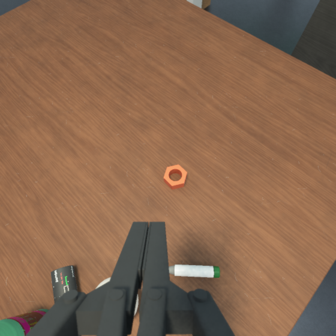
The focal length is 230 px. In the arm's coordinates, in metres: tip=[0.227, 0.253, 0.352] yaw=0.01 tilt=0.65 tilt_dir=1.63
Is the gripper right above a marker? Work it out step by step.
Marker: pixel (195, 271)
Spot straight below the gripper: (165, 257)
Offset right in the picture: about 0.047 m
Offset up in the picture: about -0.021 m
Picture right, in the arm's axes = (cos(yaw), sin(yaw)) = (cos(0.01), sin(0.01)) = (1.000, 0.010)
Picture up, in the arm's axes = (-sin(yaw), cos(yaw)) = (-0.010, 1.000)
Move = offset right * picture right + offset up * picture up = 0.047 * (1.000, 0.010) + (-0.021) * (-0.010, 1.000) = (0.047, -0.021) m
Goal = tip + move = (0.227, 0.253) + (0.047, -0.021) = (0.274, 0.232) m
Distance to move = sqrt(0.047^2 + (-0.021)^2) = 0.051 m
Lined up (within 0.02 m)? 0.051 >= 0.02, so no
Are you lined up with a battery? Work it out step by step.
Battery: pixel (63, 281)
Spot straight below the gripper: (165, 257)
Offset right in the picture: about -0.151 m
Offset up in the picture: about -0.034 m
Picture right, in the arm's axes = (cos(yaw), sin(yaw)) = (cos(0.01), sin(0.01)) = (1.000, 0.010)
Picture up, in the arm's axes = (-sin(yaw), cos(yaw)) = (-0.010, 1.000)
Move = offset right * picture right + offset up * picture up = -0.151 * (1.000, 0.010) + (-0.034) * (-0.010, 1.000) = (-0.151, -0.036) m
Goal = tip + move = (0.227, 0.253) + (-0.151, -0.036) = (0.076, 0.217) m
Distance to move = sqrt((-0.151)^2 + (-0.036)^2) = 0.155 m
Lined up (within 0.02 m)? 0.155 >= 0.02, so no
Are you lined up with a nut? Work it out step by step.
Nut: pixel (177, 171)
Spot straight below the gripper: (165, 257)
Offset right in the picture: about 0.024 m
Offset up in the picture: about 0.151 m
Picture right, in the arm's axes = (cos(yaw), sin(yaw)) = (cos(0.01), sin(0.01)) = (1.000, 0.010)
Picture up, in the arm's axes = (-sin(yaw), cos(yaw)) = (-0.010, 1.000)
Move = offset right * picture right + offset up * picture up = 0.024 * (1.000, 0.010) + 0.151 * (-0.010, 1.000) = (0.022, 0.151) m
Goal = tip + move = (0.227, 0.253) + (0.022, 0.151) = (0.249, 0.404) m
Distance to move = sqrt(0.022^2 + 0.151^2) = 0.153 m
Lined up (within 0.02 m)? 0.153 >= 0.02, so no
